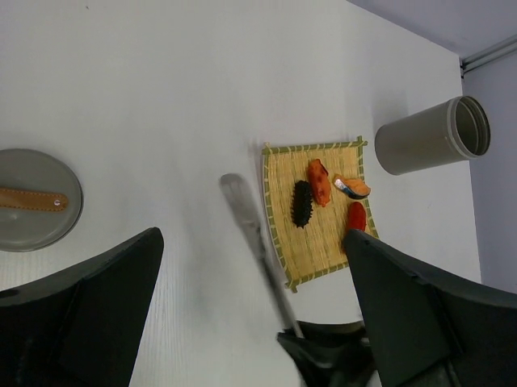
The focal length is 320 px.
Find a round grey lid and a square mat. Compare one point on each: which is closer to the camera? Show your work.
Round grey lid: at (36, 172), depth: about 33.0 cm
Square mat: at (323, 242), depth: about 51.3 cm
Comparison: 33.0 < 51.3
Closer: round grey lid
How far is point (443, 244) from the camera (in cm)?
67.3
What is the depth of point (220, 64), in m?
0.470
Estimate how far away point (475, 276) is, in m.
0.717
